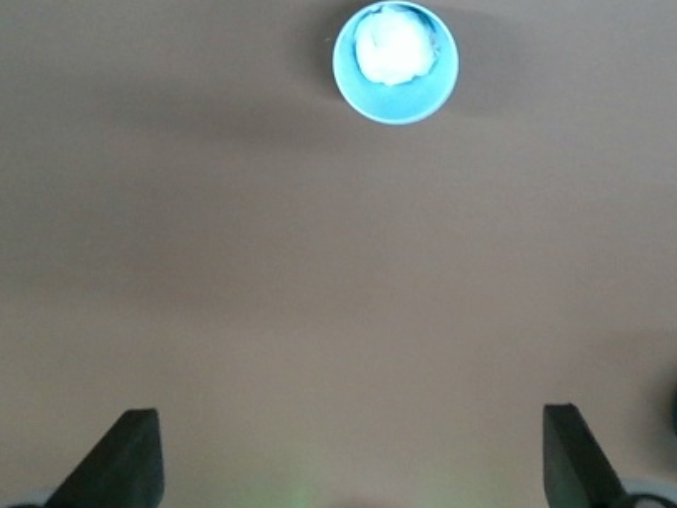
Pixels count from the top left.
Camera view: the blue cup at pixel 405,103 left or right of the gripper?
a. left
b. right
b. right

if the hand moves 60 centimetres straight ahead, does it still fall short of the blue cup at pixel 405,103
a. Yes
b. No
b. No

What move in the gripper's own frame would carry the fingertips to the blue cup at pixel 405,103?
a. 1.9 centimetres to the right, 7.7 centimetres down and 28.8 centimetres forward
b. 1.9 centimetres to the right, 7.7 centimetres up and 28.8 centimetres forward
b. 1.9 centimetres to the right, 7.7 centimetres up and 28.8 centimetres forward

